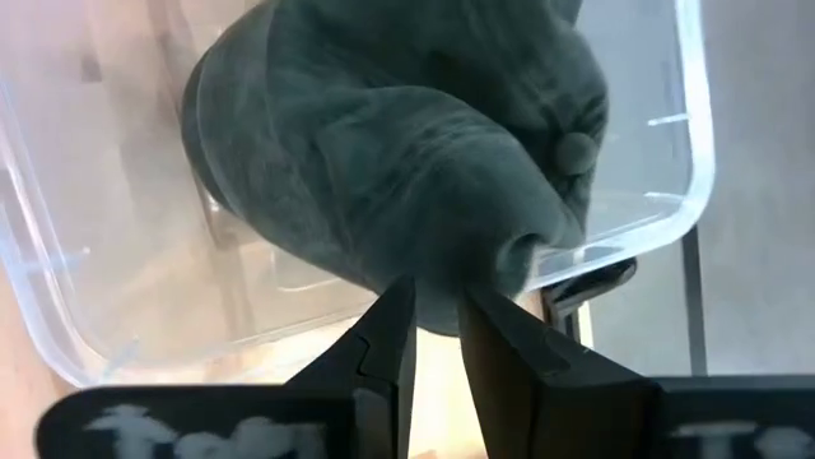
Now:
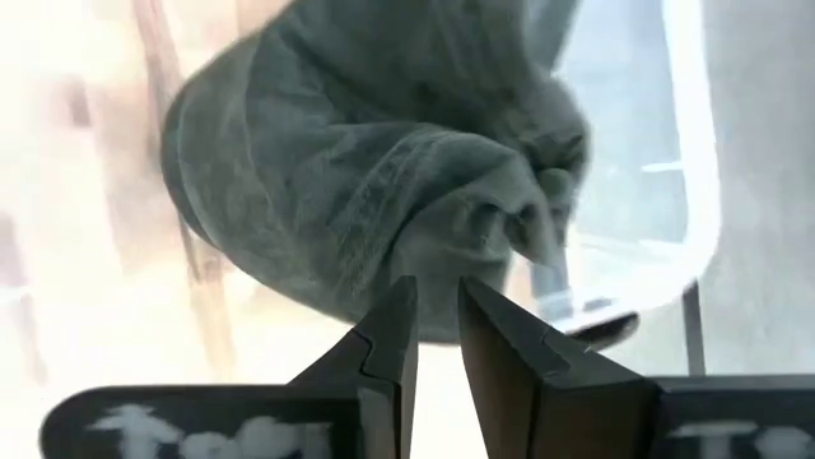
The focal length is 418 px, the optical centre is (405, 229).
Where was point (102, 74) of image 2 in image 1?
[110, 29]
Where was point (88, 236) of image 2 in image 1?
[101, 191]
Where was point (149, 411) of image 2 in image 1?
on the gripper
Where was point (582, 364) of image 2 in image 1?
on the gripper
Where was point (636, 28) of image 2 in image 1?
out of view
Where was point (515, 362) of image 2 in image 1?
on the gripper
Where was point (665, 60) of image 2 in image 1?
[676, 13]
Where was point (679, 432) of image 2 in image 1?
on the gripper
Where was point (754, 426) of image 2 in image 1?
on the gripper
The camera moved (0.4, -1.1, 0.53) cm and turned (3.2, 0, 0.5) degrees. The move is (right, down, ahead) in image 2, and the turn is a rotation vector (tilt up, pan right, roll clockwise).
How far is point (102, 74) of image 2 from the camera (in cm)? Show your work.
Match in image 1: (110, 29)
Lens distortion: small
Corrected for the turn = (110, 29) rotated by (-3.2, 0, -0.5) degrees = (116, 59)
Disparity in y = 59 − 74 = -15 px
Pixels from centre = 59 − 229 = -170 px
Depth = (focal length × move down − pixels from centre × move ahead) / disparity = (418 × (-1.1) − (-170) × 0.53) / (-15) = (-459.8 − (-90.1)) / (-15) = -369.7 / (-15) = 24.6 cm
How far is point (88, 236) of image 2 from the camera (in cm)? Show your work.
Match in image 1: (101, 191)
Lens distortion: small
Corrected for the turn = (101, 191) rotated by (-3.2, 0, -0.5) degrees = (102, 217)
Disparity in y = 217 − 236 = -19 px
Pixels from centre = 217 − 229 = -12 px
Depth = (focal length × move down − pixels from centre × move ahead) / disparity = (418 × (-1.1) − (-12) × 0.53) / (-19) = (-459.8 − (-6.36)) / (-19) = -453.44 / (-19) = 23.9 cm
